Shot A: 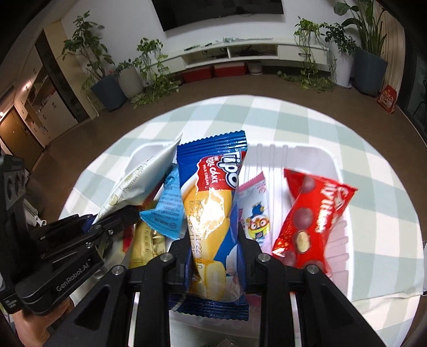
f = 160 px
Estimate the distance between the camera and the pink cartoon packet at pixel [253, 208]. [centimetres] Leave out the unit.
15.5
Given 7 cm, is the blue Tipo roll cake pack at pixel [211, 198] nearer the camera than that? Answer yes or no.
no
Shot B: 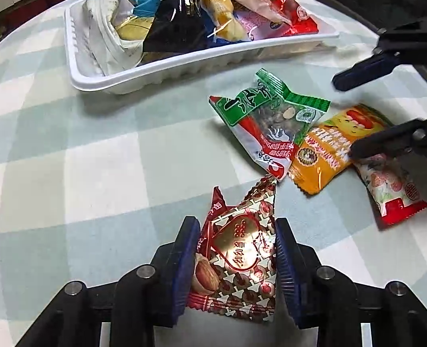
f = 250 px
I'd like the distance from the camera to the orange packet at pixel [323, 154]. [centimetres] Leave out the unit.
15.5
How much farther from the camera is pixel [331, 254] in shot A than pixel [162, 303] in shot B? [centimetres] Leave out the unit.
4.2
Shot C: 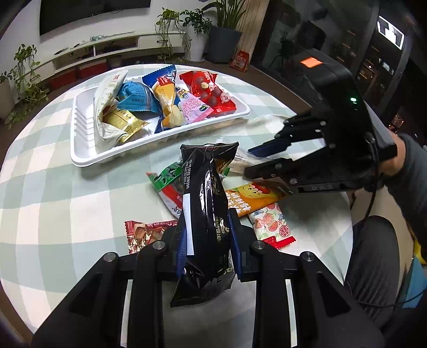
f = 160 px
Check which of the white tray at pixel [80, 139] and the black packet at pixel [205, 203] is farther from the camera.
white tray
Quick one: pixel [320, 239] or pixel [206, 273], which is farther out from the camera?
pixel [320, 239]
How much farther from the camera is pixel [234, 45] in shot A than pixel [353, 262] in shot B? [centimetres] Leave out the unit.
103.7
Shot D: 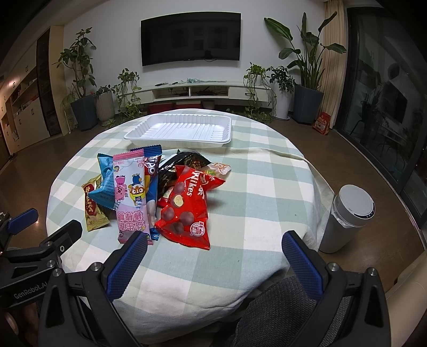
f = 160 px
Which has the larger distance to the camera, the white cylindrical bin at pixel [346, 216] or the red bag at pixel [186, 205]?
white cylindrical bin
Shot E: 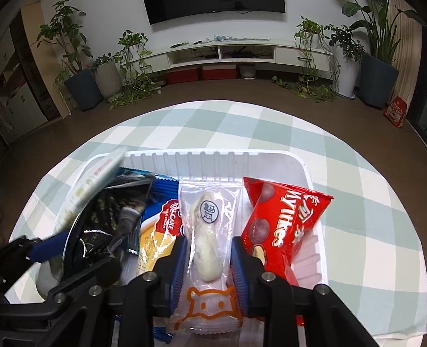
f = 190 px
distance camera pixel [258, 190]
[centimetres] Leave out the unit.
14.0
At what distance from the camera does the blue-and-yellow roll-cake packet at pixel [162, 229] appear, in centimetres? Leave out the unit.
12.8
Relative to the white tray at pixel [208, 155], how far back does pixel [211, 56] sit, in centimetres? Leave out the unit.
137.9
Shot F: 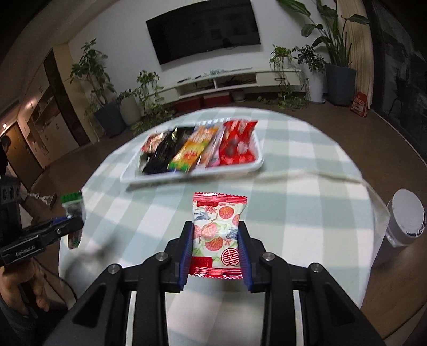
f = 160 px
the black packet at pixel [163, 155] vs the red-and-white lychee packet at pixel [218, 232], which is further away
black packet
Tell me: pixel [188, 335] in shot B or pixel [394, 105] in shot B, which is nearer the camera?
pixel [188, 335] in shot B
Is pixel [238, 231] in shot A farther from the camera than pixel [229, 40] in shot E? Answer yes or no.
no
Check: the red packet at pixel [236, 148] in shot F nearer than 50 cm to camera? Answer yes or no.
yes
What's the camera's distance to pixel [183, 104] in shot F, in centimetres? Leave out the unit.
195.3
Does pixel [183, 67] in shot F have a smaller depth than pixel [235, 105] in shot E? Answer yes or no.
no
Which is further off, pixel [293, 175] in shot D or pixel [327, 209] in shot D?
pixel [327, 209] in shot D
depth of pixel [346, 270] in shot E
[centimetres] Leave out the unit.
11.7
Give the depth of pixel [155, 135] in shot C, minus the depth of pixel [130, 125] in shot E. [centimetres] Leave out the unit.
-16.3
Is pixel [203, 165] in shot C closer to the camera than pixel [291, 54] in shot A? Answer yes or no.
yes
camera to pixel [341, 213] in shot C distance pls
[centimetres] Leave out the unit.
20.8
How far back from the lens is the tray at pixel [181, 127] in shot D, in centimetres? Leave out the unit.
48.7
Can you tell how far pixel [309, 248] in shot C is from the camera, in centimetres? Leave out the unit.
16.5
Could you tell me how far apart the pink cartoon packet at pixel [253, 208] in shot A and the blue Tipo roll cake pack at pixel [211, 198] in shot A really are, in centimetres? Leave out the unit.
6.9
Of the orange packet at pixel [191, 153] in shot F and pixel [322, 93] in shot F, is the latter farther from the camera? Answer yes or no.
yes
